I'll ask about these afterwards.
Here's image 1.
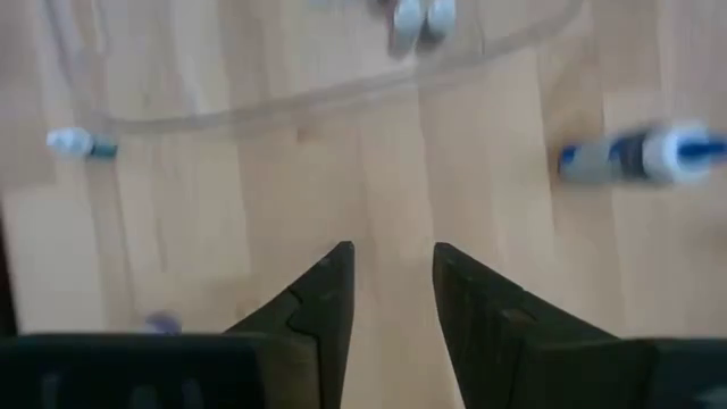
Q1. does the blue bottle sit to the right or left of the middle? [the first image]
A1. right

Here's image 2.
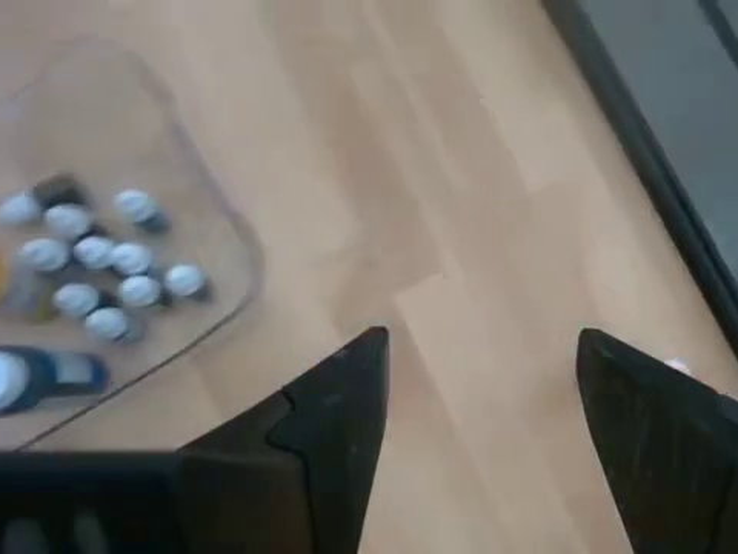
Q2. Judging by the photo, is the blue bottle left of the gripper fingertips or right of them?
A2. left

